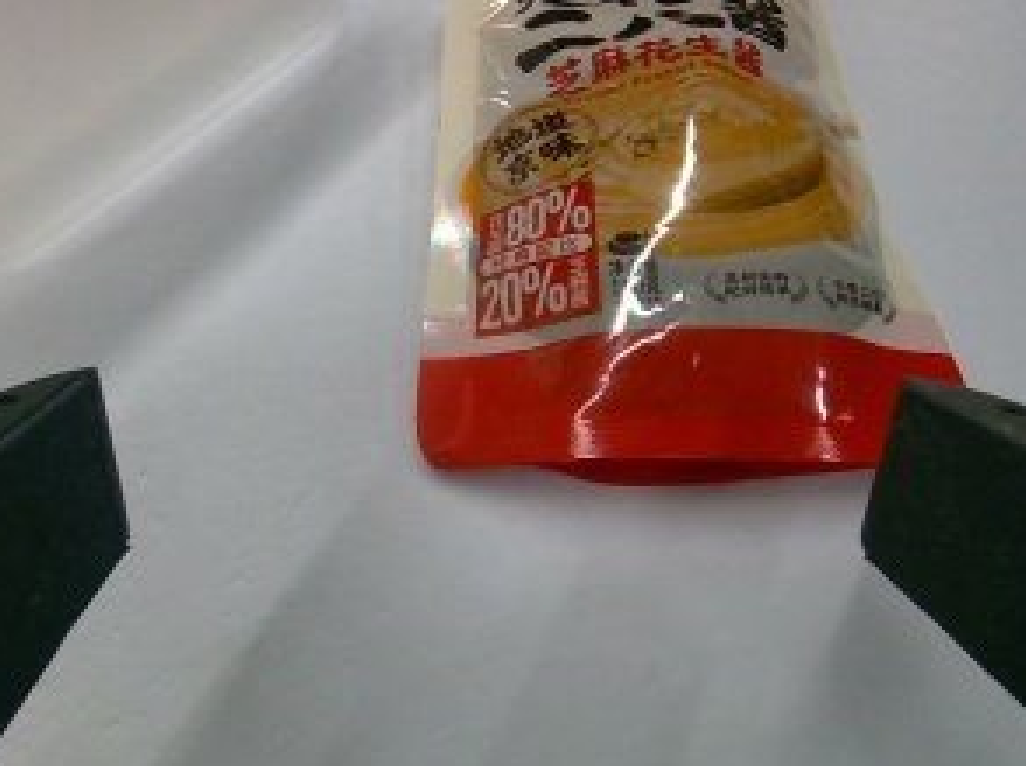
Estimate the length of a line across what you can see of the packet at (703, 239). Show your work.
True span ~ 8.5 cm
Opposite edges: (432, 239), (887, 239)
Apparent span = 887 - 432 = 455 px
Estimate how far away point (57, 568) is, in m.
0.073
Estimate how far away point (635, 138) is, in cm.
14.1
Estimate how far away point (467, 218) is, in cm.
14.8
